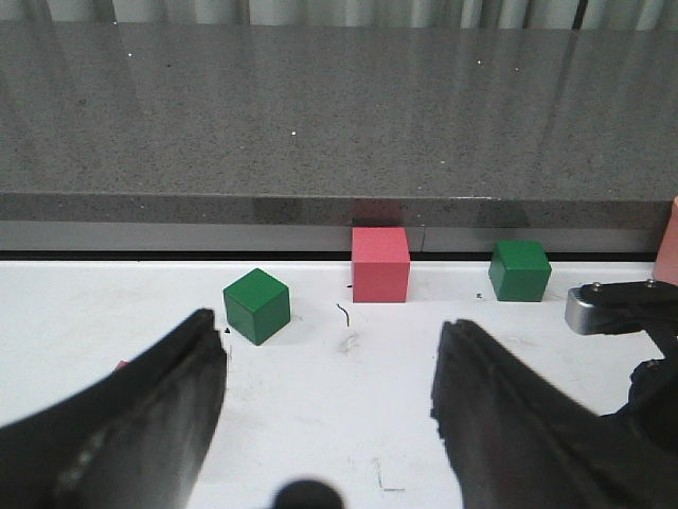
Prompt: How far does the camera sit from the spot at (588, 228)?
(a) 59.7 centimeters (b) 29.5 centimeters
Response: a

Prompt: How far does the camera sit from the spot at (407, 301)?
(a) 25.4 centimeters (b) 86.5 centimeters (c) 38.3 centimeters (d) 57.5 centimeters
Response: d

Prompt: How far does the camera sit from the spot at (153, 230)?
(a) 13.7 centimeters (b) 60.5 centimeters (c) 127.5 centimeters (d) 28.7 centimeters
Response: b

Prompt: How far does the camera sit from the spot at (482, 486)?
(a) 19.4 centimeters (b) 85.6 centimeters (c) 9.2 centimeters (d) 40.7 centimeters
Response: c

Prompt: How far does the camera sit from the spot at (273, 121)?
(a) 117.8 centimeters (b) 71.3 centimeters (c) 43.1 centimeters (d) 194.6 centimeters
Response: b

Prompt: How far does the camera sit from the spot at (550, 39)?
(a) 100.8 centimeters (b) 158.9 centimeters (c) 63.9 centimeters
Response: a

Prompt: The spot at (353, 239) is how far from the camera?
(a) 37.5 centimeters (b) 56.5 centimeters
Response: b

Prompt: Please estimate how far the spot at (550, 39) lies from the spot at (273, 121).
(a) 31.5 centimeters (b) 61.6 centimeters (c) 16.1 centimeters (d) 8.2 centimeters
Response: b

